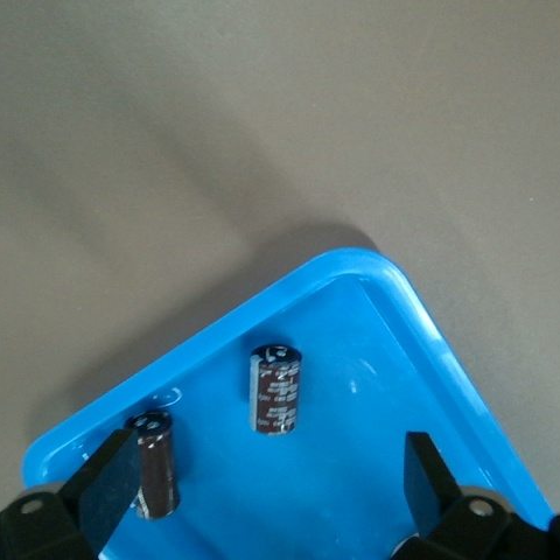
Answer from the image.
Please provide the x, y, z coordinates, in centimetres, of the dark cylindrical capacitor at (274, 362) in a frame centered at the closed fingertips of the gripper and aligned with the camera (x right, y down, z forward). (-0.4, -1.9, 8.9)
